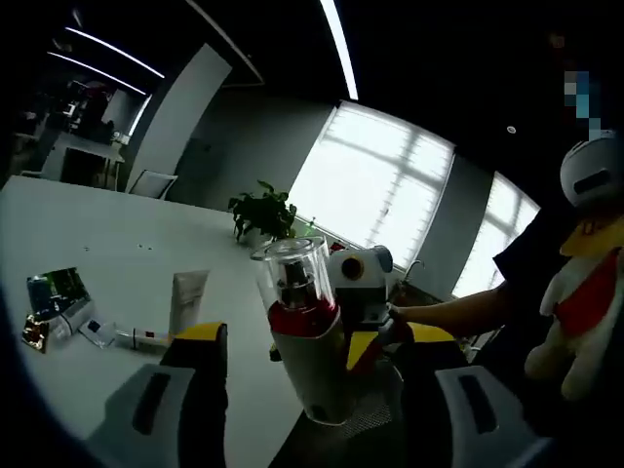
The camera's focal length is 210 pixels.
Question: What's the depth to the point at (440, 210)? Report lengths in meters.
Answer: The point at (440, 210) sits about 2.155 m away.

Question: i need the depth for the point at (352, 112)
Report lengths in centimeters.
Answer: The depth is 253.0 cm.

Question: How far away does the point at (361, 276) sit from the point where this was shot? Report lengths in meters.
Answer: It's 0.228 m away.

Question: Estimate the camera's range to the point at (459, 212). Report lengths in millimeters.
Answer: Around 2082 mm.

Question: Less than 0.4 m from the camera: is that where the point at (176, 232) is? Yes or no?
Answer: No.

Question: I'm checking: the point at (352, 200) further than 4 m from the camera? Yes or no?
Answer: No.

